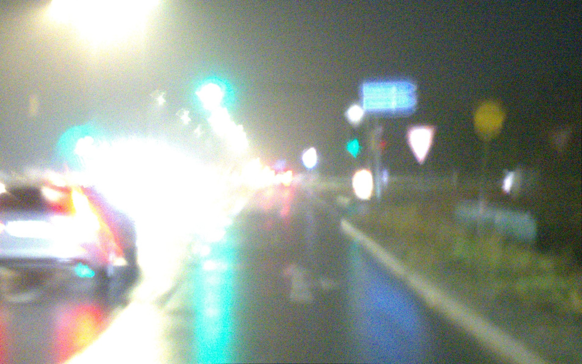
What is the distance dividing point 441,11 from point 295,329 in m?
39.5

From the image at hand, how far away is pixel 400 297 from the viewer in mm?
48657

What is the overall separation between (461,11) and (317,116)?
8.19 meters

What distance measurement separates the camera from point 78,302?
39.5ft

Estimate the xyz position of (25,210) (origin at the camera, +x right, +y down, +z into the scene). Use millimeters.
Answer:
(-3203, 392, 12612)

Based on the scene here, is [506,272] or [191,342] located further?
[506,272]

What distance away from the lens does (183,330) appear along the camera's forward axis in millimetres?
10180

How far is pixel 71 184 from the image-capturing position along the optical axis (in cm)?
1312

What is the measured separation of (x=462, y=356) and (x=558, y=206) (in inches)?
1062

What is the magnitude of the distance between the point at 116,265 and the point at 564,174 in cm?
2363

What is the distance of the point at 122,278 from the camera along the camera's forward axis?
46.1ft

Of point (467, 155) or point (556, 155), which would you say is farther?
point (467, 155)

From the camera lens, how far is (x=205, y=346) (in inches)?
357

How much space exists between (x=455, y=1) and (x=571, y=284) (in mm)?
37383

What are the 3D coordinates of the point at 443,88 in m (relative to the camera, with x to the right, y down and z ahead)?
(7.20, -4.13, 48.32)

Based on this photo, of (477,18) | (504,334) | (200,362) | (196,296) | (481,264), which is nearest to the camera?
(200,362)

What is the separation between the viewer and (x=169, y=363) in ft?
27.0

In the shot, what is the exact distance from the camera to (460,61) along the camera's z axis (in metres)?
48.1

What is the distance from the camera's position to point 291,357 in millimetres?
8627

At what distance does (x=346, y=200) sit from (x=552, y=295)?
35.9 metres

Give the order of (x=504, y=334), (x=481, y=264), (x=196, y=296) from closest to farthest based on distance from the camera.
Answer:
(x=504, y=334)
(x=196, y=296)
(x=481, y=264)

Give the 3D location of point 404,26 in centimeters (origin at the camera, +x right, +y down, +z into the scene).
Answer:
(534, -700, 4812)
